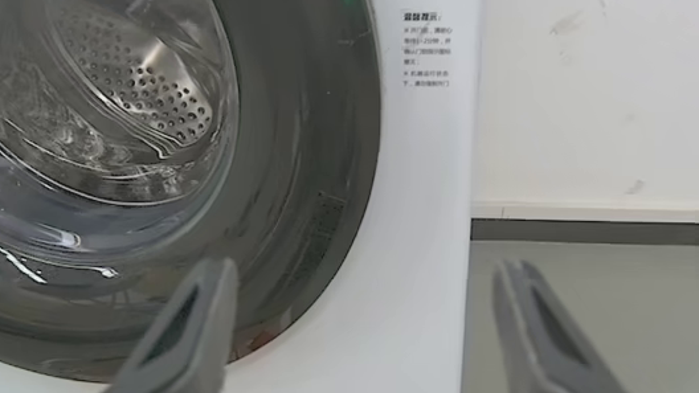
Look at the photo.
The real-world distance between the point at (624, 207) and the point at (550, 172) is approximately 0.138 m.
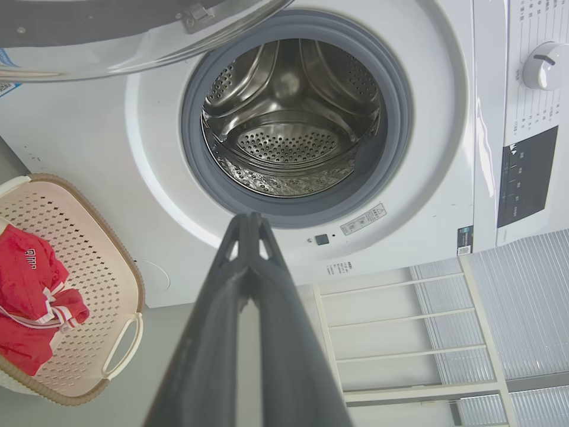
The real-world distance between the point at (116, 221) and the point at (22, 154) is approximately 0.193 m.
